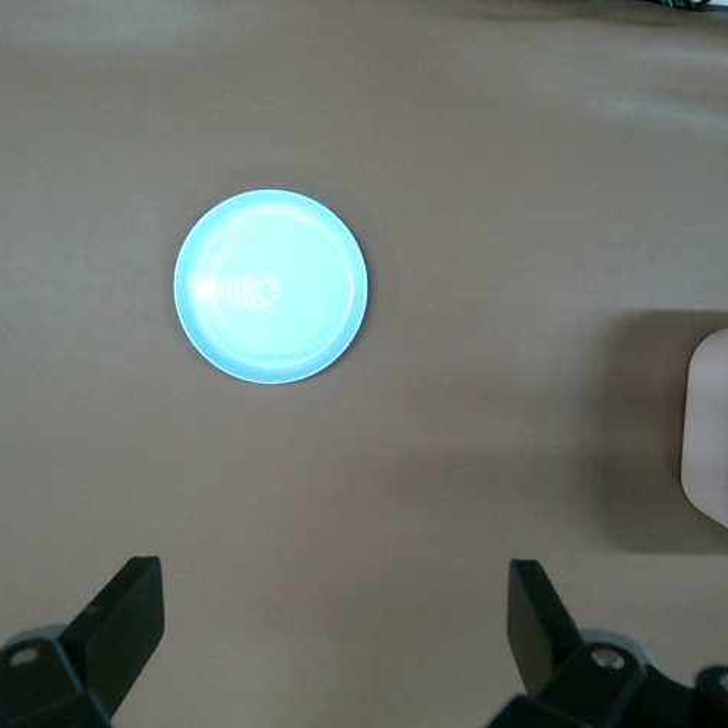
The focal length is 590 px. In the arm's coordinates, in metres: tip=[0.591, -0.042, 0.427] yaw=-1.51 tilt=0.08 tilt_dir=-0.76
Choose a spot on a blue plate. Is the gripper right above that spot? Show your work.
Blue plate: pixel (270, 272)
Where the gripper would land: (338, 417)
Offset right in the image ≈ -0.063 m
Offset up in the image ≈ 0.145 m
Image right, in the arm's axes = (cos(yaw), sin(yaw)) = (cos(-1.51), sin(-1.51)) = (0.061, -0.998)
Image up, in the arm's axes = (-sin(yaw), cos(yaw)) = (0.998, 0.061)
Move = offset right * image right + offset up * image up = -0.063 * (0.061, -0.998) + 0.145 * (0.998, 0.061) = (0.141, 0.072) m
Goal = tip + move = (0.591, -0.042) + (0.141, 0.072) = (0.732, 0.030) m
Distance to move = sqrt(0.141^2 + 0.072^2) = 0.158 m
Lined up (within 0.02 m)? 0.158 >= 0.02, so no
